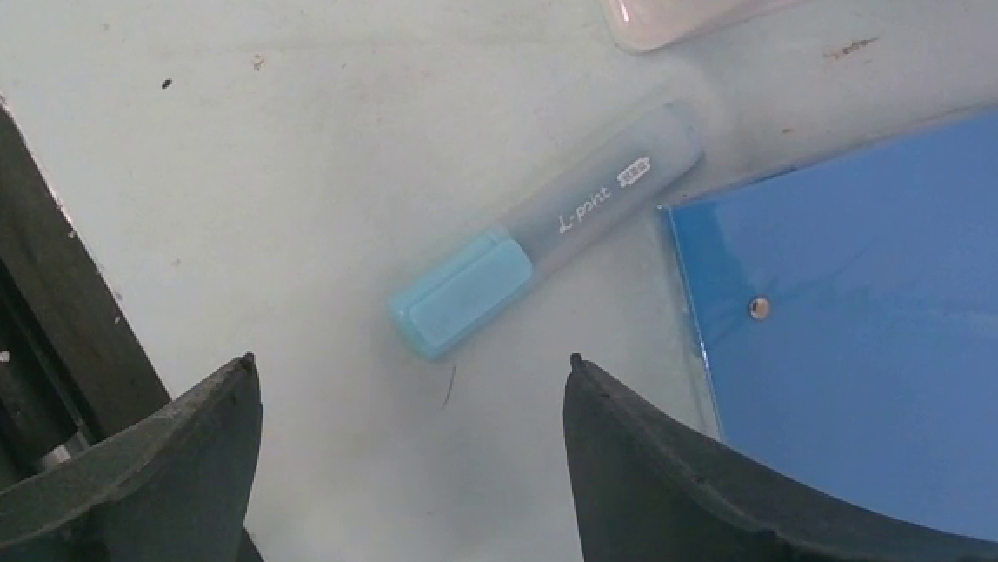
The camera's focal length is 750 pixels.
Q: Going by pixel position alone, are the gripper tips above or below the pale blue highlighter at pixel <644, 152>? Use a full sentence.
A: The gripper tips appear below the pale blue highlighter at pixel <644, 152> in the 2D image.
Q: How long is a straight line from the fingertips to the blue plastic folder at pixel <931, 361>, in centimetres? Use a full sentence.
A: Right now, the blue plastic folder at pixel <931, 361> is 22.0 centimetres from the gripper tips.
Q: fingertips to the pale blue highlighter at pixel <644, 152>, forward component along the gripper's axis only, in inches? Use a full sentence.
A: In the pointing direction, the distance still to close between the jaws and the pale blue highlighter at pixel <644, 152> is 4.3 inches.
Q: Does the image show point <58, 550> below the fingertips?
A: Yes.
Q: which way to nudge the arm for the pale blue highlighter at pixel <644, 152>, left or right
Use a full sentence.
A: In this image, the pale blue highlighter at pixel <644, 152> sits on the gripper's right.
